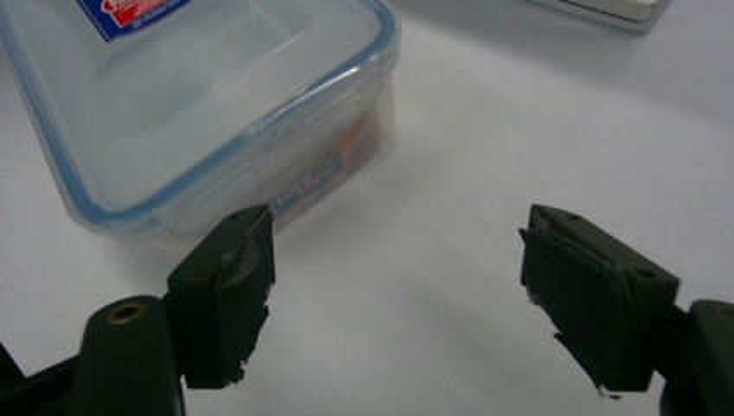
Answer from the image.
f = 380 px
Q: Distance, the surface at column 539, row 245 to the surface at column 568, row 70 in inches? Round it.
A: 6 in
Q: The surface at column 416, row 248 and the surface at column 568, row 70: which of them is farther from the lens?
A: the surface at column 568, row 70
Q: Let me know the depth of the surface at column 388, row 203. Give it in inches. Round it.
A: 7 in
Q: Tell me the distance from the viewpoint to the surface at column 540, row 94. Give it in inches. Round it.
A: 8 in
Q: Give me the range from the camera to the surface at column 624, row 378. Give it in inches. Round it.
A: 3 in
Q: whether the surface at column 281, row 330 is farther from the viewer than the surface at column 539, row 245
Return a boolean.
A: true
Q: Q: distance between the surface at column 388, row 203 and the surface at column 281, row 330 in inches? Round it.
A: 3 in
